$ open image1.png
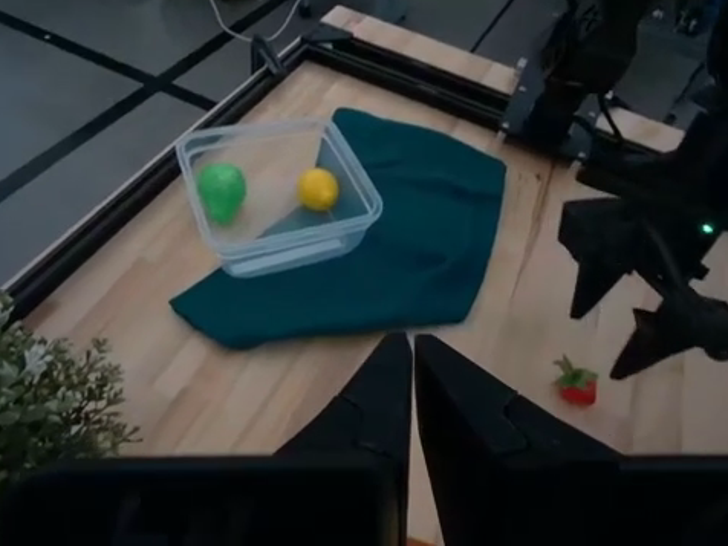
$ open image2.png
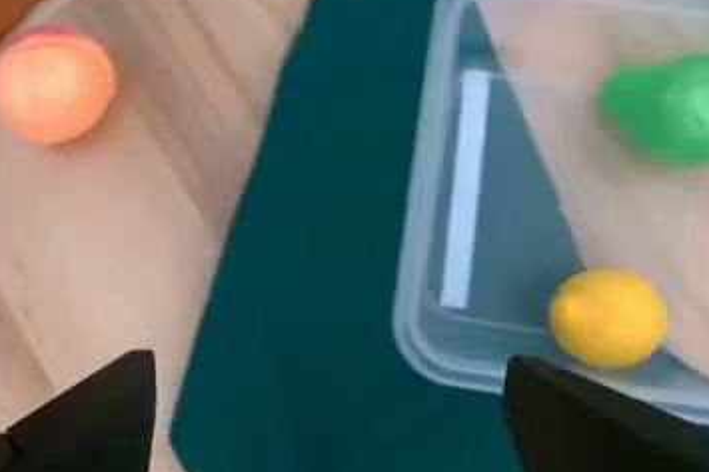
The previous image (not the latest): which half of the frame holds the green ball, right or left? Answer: left
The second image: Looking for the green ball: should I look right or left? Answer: right
